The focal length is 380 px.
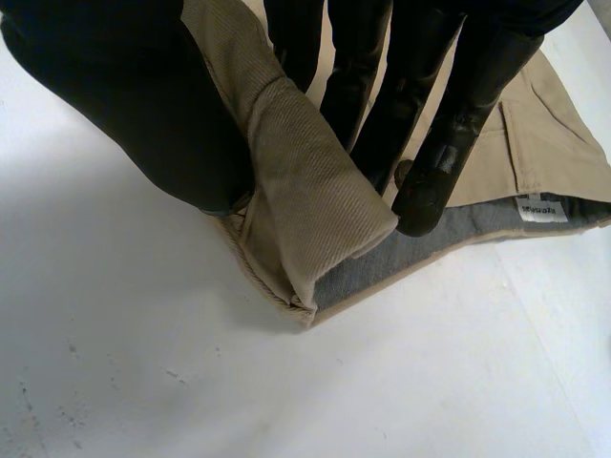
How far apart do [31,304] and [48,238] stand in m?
0.02

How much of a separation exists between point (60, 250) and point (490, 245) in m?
0.23

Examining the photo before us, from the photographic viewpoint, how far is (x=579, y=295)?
27.3 centimetres

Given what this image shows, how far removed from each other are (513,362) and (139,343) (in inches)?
7.89

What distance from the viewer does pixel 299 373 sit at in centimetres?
15.9

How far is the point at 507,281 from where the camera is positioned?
0.775 feet

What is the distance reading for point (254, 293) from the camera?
0.16 metres

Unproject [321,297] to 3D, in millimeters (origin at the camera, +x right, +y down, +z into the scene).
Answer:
(9, 32, 171)

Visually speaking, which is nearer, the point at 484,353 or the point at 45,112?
the point at 45,112

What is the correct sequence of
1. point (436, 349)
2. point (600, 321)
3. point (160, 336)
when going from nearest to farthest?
1. point (160, 336)
2. point (436, 349)
3. point (600, 321)

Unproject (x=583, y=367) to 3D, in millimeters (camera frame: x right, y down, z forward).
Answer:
(186, 94, 245)

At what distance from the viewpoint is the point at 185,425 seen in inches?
5.40

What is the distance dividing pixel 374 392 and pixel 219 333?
3.00 inches

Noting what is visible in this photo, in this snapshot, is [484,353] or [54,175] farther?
[484,353]

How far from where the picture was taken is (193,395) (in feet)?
0.46

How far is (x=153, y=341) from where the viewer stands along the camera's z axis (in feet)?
0.46

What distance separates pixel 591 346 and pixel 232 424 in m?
0.25

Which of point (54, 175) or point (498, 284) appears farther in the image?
point (498, 284)

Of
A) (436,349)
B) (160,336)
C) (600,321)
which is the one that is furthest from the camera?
(600,321)

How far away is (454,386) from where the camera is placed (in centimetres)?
19.0

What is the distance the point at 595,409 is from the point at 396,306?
0.16m

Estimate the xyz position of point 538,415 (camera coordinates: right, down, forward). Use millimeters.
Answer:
(134, 107, 210)

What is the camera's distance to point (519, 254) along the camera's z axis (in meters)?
0.25
